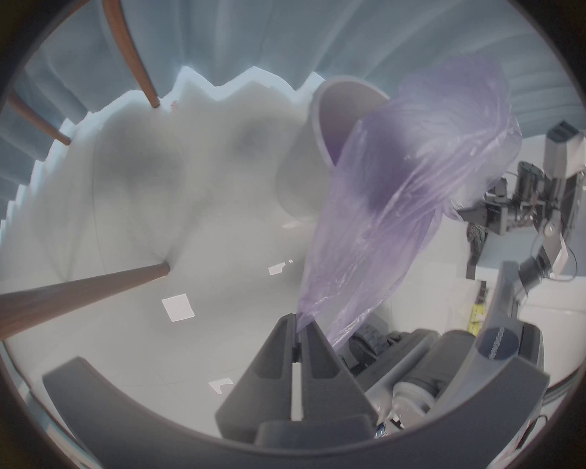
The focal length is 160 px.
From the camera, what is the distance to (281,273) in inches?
14.43

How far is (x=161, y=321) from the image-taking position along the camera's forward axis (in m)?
0.270

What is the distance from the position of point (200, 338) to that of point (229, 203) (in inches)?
12.82

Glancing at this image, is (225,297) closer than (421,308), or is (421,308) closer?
(225,297)

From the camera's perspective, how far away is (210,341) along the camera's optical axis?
11.90 inches

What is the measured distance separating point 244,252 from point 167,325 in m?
0.261

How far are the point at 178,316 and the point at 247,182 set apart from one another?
34.8cm

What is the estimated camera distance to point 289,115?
1.244 feet

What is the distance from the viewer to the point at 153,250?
10.82 inches

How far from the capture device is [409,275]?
538 mm

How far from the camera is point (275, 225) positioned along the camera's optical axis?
0.370m

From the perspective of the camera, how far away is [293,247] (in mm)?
379

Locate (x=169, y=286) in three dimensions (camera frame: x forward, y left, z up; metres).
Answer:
(0.285, 0.273, -0.114)

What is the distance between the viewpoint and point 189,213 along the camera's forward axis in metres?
0.306

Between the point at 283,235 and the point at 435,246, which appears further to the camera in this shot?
the point at 435,246

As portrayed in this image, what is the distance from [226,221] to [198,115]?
285 millimetres

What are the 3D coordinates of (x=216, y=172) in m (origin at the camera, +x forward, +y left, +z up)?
(0.325, 0.173, 0.140)

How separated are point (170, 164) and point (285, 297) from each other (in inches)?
16.26

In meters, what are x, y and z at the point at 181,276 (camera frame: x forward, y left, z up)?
(0.296, 0.244, -0.092)

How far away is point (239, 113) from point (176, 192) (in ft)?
0.828

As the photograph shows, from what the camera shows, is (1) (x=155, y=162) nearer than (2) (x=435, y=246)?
Yes
